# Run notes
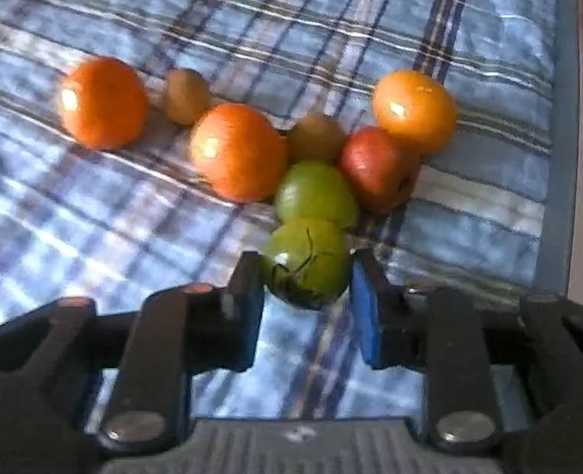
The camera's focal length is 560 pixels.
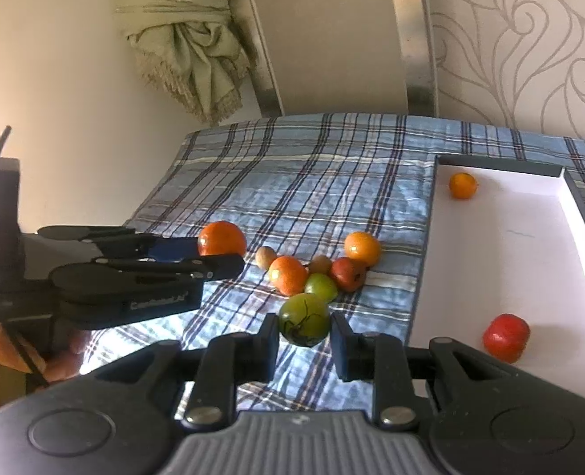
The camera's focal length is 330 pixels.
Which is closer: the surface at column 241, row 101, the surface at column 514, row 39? surface at column 514, row 39
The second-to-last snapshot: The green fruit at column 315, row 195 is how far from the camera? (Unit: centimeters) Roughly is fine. 20
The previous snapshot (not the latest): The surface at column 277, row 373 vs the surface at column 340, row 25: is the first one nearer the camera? yes
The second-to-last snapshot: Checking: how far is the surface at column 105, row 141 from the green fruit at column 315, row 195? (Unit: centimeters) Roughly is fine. 9
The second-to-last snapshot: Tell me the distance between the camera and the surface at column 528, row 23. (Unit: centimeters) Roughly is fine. 28
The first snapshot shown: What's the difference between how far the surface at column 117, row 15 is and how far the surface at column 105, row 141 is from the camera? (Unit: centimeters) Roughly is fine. 6
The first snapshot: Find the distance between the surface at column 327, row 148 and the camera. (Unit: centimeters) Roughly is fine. 21
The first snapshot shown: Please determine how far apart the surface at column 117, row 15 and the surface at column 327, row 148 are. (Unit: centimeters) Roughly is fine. 16
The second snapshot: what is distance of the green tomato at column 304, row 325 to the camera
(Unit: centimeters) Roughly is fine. 14
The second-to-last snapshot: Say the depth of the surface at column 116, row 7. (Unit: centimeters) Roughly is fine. 29
